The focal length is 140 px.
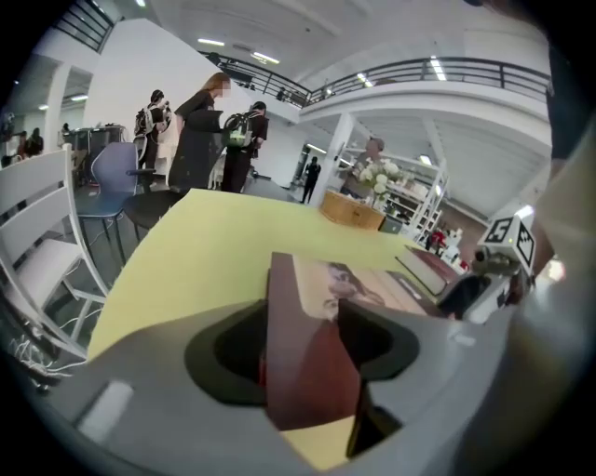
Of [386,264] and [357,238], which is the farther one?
[357,238]

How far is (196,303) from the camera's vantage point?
10.5 centimetres

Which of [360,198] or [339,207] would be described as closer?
[339,207]

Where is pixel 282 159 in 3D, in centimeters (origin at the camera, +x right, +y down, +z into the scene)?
(-68.2, -287.4, 521.3)

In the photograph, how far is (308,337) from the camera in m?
0.09

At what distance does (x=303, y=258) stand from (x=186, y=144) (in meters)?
1.29

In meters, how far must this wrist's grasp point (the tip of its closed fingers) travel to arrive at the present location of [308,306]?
0.01

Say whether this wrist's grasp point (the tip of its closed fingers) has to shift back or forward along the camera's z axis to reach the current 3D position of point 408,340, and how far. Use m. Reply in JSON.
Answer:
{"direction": "back", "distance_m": 0.071}

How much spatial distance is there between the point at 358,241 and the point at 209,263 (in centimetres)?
38.0

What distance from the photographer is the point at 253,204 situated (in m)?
0.38

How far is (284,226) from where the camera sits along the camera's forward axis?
0.33 metres

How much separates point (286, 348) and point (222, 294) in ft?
0.29

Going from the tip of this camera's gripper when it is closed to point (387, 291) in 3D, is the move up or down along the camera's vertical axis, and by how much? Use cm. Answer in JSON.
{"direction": "down", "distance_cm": 2.8}

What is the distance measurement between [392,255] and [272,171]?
5650mm

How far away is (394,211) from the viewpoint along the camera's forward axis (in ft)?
6.44

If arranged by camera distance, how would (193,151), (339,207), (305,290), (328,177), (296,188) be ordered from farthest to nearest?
(296,188), (328,177), (193,151), (339,207), (305,290)

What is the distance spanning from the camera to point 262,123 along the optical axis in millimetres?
1405

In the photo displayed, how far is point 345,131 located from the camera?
253.8 cm

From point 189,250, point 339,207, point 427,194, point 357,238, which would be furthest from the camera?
point 427,194

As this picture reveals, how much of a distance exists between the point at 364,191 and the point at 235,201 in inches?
72.55

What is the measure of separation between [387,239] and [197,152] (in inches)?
52.21

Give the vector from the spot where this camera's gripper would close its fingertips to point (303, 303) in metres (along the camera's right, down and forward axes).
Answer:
(-0.005, 0.009, 0.002)

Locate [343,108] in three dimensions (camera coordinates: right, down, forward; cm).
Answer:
(95.5, -271.3, 241.8)

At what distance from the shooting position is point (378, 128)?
2.91 meters

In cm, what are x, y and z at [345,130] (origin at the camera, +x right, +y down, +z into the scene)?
(98.4, -214.9, 252.8)

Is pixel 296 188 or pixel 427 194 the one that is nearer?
pixel 427 194

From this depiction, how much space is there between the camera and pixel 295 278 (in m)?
0.14
